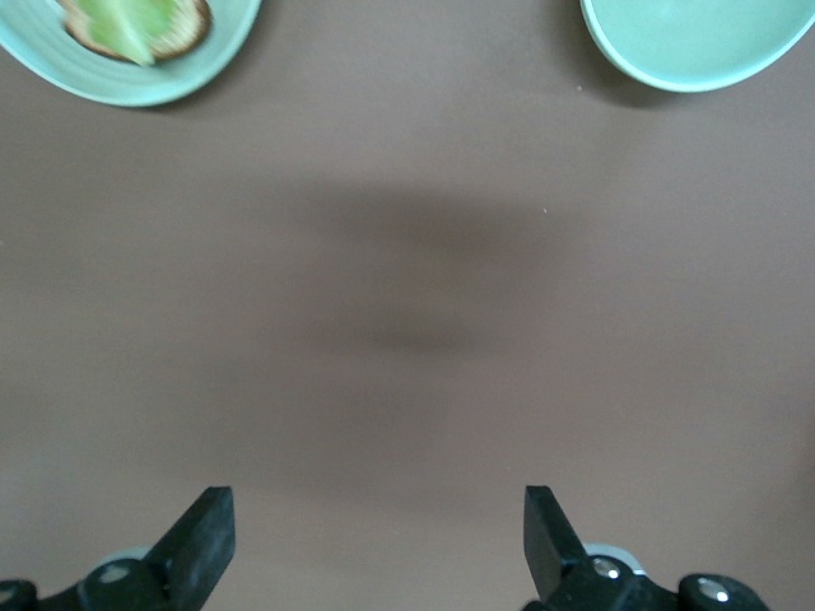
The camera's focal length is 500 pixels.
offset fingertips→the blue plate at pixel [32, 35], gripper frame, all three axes Left 9.2 in, up 8.9 in, forward 6.8 in.
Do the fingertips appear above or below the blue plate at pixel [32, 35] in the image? Below.
